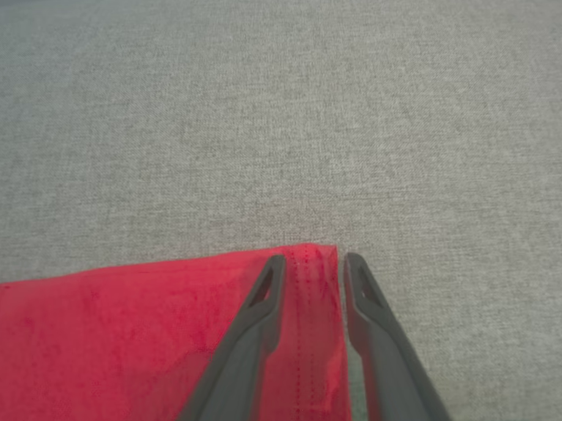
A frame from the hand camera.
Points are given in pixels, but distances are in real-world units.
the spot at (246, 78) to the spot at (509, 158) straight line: 12.3 centimetres
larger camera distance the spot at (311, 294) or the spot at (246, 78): the spot at (246, 78)
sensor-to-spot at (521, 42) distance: 14.7 centimetres
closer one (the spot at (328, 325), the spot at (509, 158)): the spot at (328, 325)
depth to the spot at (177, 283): 10.9 centimetres
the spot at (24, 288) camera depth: 11.2 centimetres
